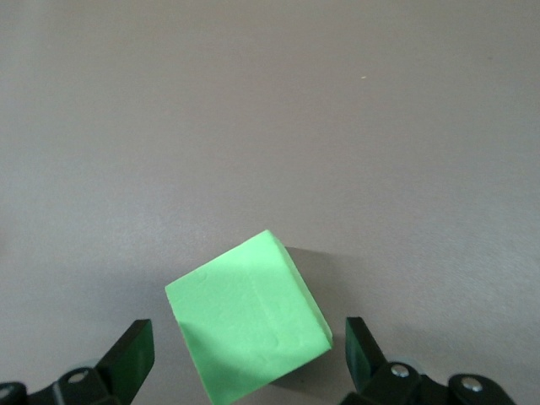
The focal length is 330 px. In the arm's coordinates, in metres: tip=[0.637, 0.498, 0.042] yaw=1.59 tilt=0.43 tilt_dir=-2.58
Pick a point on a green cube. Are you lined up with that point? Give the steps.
Green cube: at (246, 331)
Where the gripper would land: (250, 322)
Error right in the picture ≈ 0.003 m
Error up in the picture ≈ -0.002 m
Picture right, in the arm's axes = (cos(yaw), sin(yaw)) = (cos(1.59), sin(1.59)) = (-0.019, 1.000)
Picture up, in the arm's axes = (-sin(yaw), cos(yaw)) = (-1.000, -0.019)
Move = error right × picture right + error up × picture up = 0.003 × (-0.019, 1.000) + (-0.002) × (-1.000, -0.019) = (0.002, 0.003) m
Target = tip + move = (0.637, 0.498) + (0.002, 0.003) = (0.639, 0.501) m
Distance to move = √(0.002² + 0.003²) = 0.004 m
Lined up (within 0.02 m)? 0.004 < 0.02, so yes
